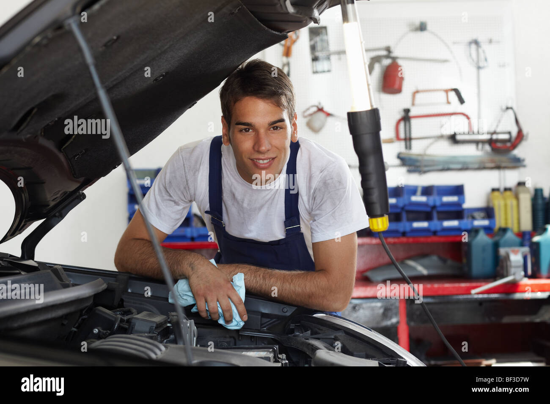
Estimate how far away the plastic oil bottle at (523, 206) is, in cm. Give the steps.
Opposite edges: (522, 181), (527, 231)
Physical span ~ 33.6 cm
Span in the image = sqrt((527 - 522)**2 + (231 - 181)**2) = 50 px
Focal length ~ 460 px
Depth = focal length * physical span / span in the image = 460 * 33.6 / 50 = 309.1 cm
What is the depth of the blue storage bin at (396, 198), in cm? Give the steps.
Opposite edges: (396, 186), (397, 212)
Physical span ~ 16.1 cm
Span in the image = sqrt((397 - 396)**2 + (212 - 186)**2) = 26 px
Depth = focal length * physical span / span in the image = 460 * 16.1 / 26 = 284.8 cm
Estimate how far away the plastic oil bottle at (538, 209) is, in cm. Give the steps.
Opposite edges: (539, 187), (538, 231)
Physical span ~ 28.9 cm
Span in the image = sqrt((539 - 538)**2 + (231 - 187)**2) = 44 px
Depth = focal length * physical span / span in the image = 460 * 28.9 / 44 = 302.1 cm
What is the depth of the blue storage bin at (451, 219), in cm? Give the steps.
Opposite edges: (435, 224), (467, 224)
Physical span ~ 19.7 cm
Span in the image = 467 - 435 = 32 px
Depth = focal length * physical span / span in the image = 460 * 19.7 / 32 = 283.2 cm
